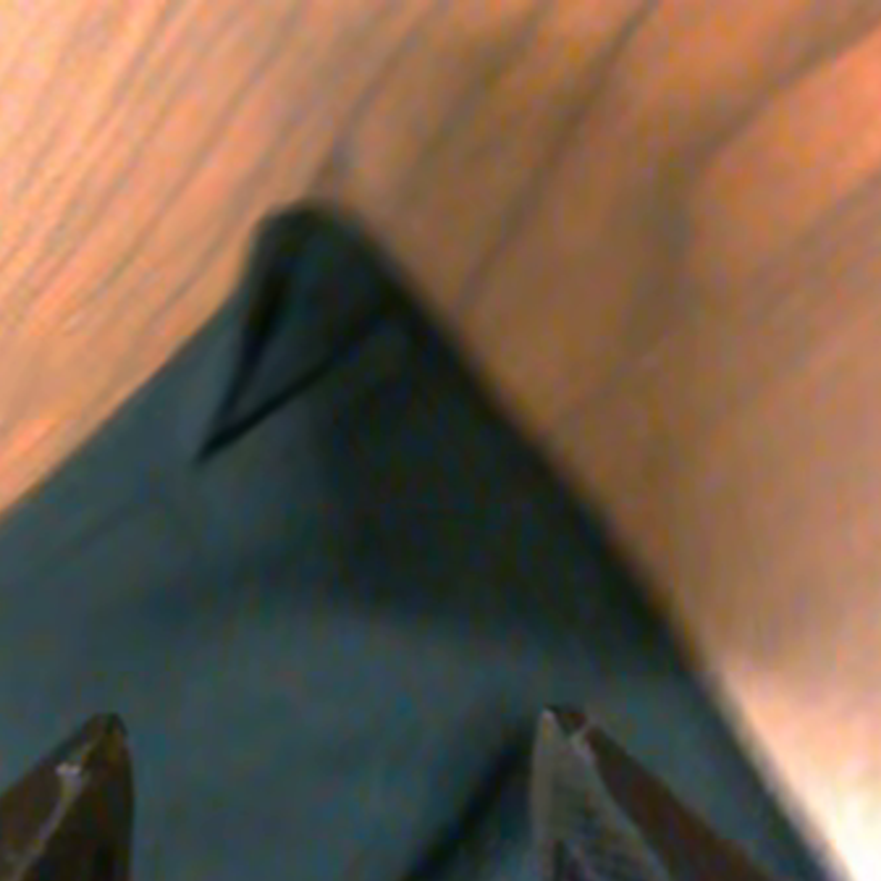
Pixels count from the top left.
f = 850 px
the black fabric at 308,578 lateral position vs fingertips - left 0.3 cm
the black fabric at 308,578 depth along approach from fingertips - 6.0 cm
